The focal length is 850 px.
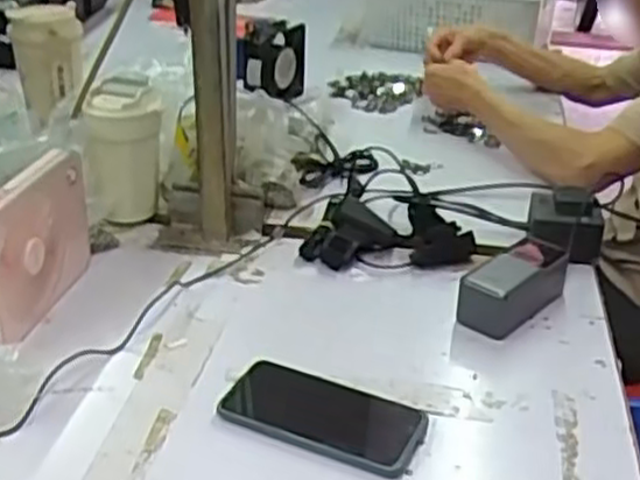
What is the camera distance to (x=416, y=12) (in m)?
1.545

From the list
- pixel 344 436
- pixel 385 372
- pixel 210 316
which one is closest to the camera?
pixel 344 436

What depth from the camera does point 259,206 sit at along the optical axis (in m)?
0.959

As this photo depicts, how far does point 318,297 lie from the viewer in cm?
85.3

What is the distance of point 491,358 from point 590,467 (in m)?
0.155

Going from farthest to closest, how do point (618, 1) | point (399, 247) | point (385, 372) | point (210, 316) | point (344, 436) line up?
point (618, 1) → point (399, 247) → point (210, 316) → point (385, 372) → point (344, 436)

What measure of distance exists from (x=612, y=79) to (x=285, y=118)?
0.631 metres

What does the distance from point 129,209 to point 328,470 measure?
0.457 metres

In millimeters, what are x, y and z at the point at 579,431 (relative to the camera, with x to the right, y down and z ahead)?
(212, 156, 690)

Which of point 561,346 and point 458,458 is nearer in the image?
point 458,458

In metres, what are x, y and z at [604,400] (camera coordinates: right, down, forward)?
(0.244, 0.137, 0.726)

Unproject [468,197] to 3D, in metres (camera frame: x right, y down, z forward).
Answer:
(0.183, -0.053, 1.052)

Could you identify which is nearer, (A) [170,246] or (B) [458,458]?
(B) [458,458]

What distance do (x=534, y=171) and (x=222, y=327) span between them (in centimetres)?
50.3

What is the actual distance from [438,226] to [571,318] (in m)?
0.178

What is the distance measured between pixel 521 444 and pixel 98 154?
537mm

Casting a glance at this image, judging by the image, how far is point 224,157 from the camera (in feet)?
2.969

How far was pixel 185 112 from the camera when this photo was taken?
974 millimetres

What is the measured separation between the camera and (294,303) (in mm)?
845

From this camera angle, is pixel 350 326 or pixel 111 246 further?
pixel 111 246

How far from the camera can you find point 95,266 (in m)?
0.919

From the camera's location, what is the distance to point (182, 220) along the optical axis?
985mm

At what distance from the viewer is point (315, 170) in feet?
3.514
